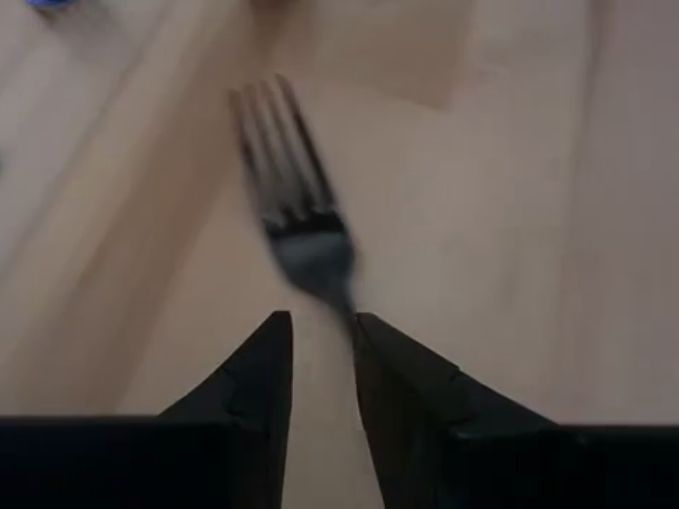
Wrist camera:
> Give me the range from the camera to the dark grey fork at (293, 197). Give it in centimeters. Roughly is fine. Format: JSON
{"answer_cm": 15}
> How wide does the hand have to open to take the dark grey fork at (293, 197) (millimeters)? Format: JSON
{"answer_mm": 25}
